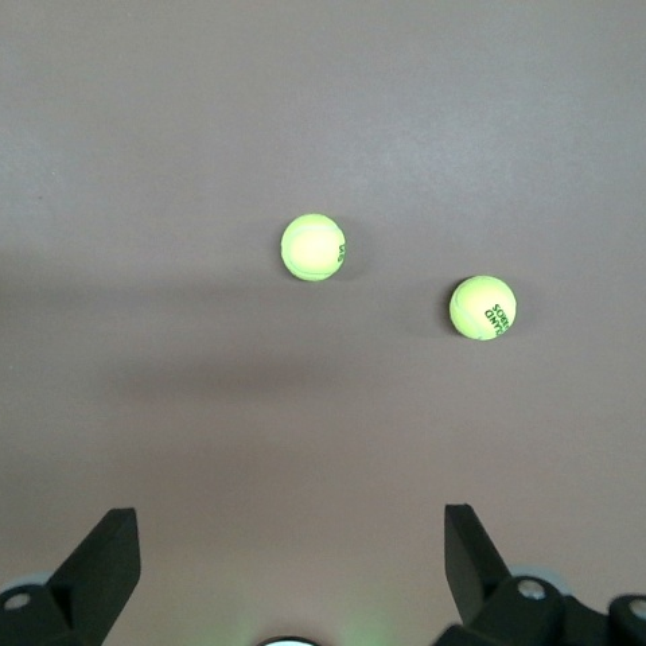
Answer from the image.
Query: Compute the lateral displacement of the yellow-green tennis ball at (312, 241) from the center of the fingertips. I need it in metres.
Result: Right by 0.001 m
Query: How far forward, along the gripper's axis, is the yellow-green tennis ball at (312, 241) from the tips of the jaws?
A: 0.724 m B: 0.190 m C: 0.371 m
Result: C: 0.371 m
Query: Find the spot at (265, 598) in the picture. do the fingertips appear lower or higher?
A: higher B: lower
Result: A: higher
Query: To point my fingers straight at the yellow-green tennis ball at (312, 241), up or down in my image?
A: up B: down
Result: A: up
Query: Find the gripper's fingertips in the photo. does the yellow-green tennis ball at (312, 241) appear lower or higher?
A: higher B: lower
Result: A: higher
